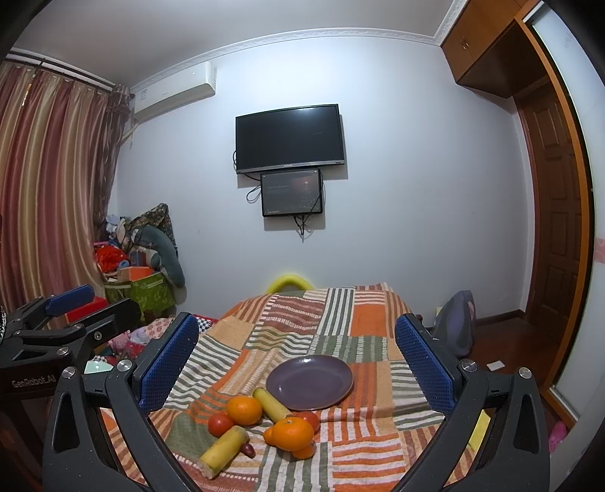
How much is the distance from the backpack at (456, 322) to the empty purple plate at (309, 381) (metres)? 1.273 metres
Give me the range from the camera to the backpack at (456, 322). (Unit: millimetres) 1216 millimetres
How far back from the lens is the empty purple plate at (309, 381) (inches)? 18.6 inches
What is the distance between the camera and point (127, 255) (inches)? 59.3 inches
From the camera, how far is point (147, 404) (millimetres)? 63 millimetres
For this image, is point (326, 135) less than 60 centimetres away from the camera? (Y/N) N
